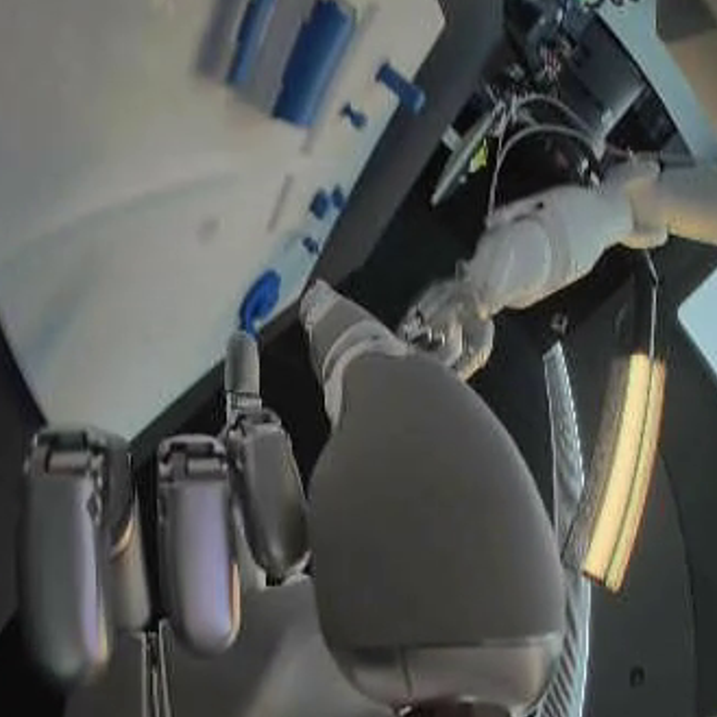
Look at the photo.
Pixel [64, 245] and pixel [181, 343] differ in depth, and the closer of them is pixel [64, 245].
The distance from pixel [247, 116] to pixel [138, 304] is 11.6 centimetres.
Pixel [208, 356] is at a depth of 30.9 centimetres.
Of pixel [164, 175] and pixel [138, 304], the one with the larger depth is pixel [138, 304].
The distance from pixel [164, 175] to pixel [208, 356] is 21.8 centimetres.
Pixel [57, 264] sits 8.4 centimetres from the camera.
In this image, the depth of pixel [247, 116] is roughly 14.6 centimetres.
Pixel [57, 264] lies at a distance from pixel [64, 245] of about 0.9 centimetres.
